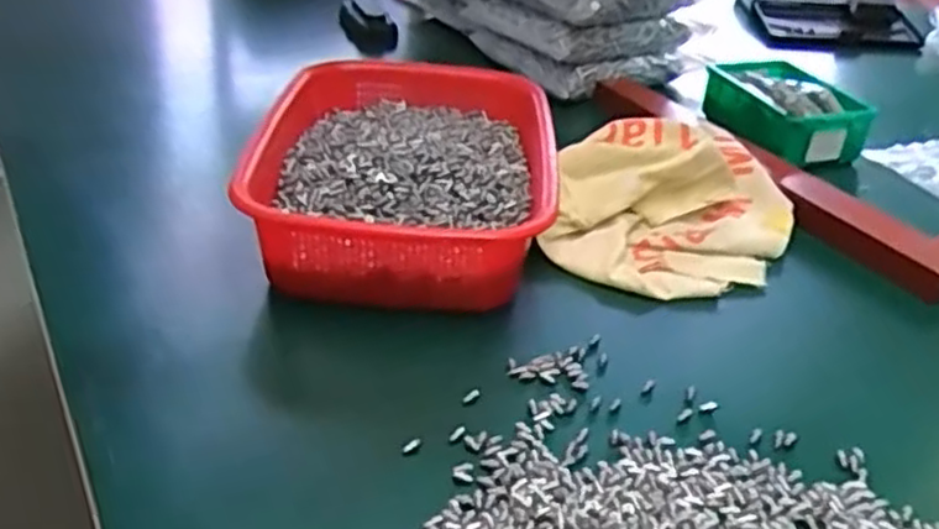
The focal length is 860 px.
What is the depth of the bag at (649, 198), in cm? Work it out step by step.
Opposite edges: (535, 238), (790, 238)
True size ≈ 19.5 cm
Apparent size = 790 − 535 = 255 px
Depth = focal length × true size / apparent size = 860 × 19.5 / 255 = 65.8 cm
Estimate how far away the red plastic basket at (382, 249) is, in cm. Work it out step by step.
Opposite edges: (227, 185), (558, 185)
True size ≈ 24.5 cm
Apparent size = 558 − 227 = 331 px
Depth = focal length × true size / apparent size = 860 × 24.5 / 331 = 63.7 cm
